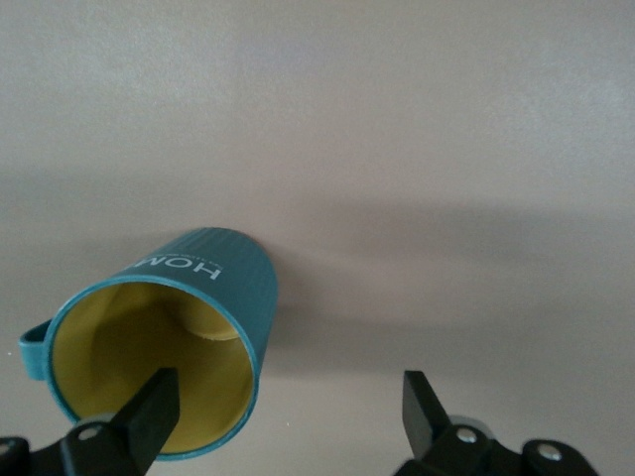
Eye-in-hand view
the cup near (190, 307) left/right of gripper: Left.
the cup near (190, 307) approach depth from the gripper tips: 8 centimetres.
